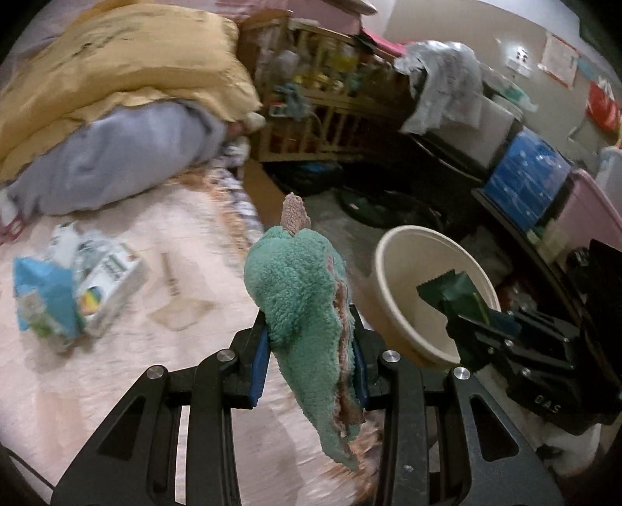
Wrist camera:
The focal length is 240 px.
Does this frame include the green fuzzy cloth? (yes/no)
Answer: Yes.
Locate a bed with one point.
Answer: (116,369)
